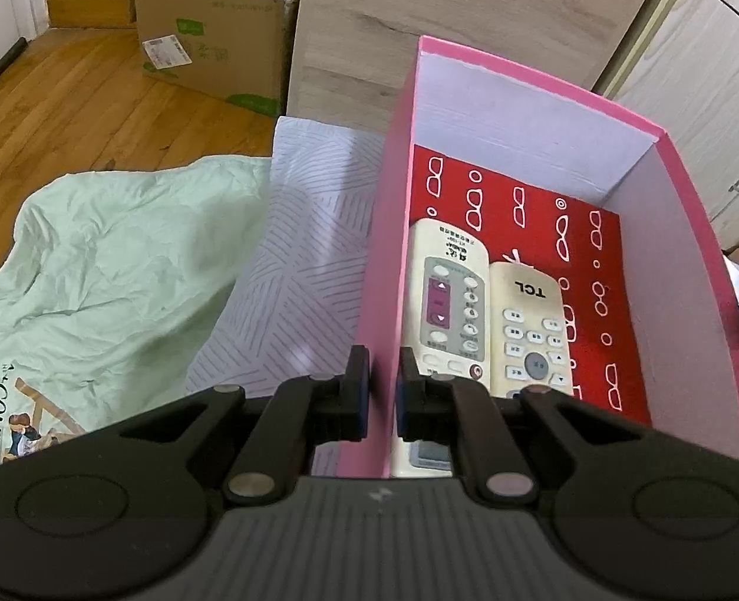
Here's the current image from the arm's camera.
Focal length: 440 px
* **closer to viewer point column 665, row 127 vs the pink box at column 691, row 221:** the pink box at column 691, row 221
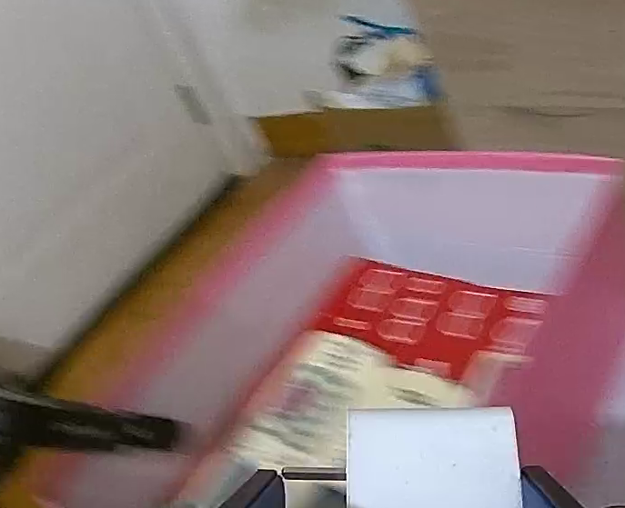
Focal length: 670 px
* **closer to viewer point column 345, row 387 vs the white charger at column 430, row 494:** the white charger at column 430, row 494
